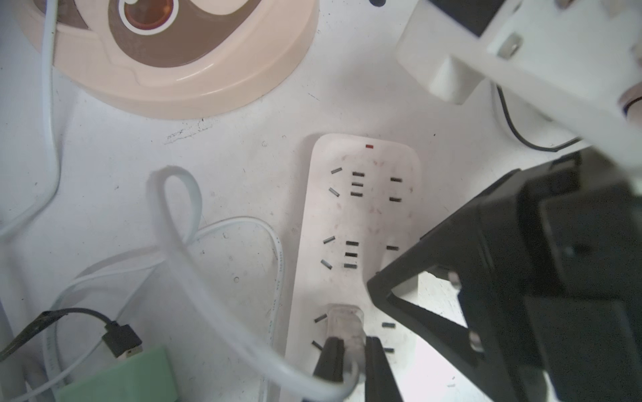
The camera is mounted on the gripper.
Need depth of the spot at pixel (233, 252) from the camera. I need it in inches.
6.3
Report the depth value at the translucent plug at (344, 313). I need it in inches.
5.1
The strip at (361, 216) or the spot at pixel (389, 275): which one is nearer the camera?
spot at pixel (389, 275)
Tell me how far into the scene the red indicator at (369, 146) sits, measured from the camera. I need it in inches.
6.2
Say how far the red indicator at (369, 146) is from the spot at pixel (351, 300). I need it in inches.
3.8
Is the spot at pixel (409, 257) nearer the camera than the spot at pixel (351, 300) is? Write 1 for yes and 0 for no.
1
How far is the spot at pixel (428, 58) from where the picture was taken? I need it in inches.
3.1
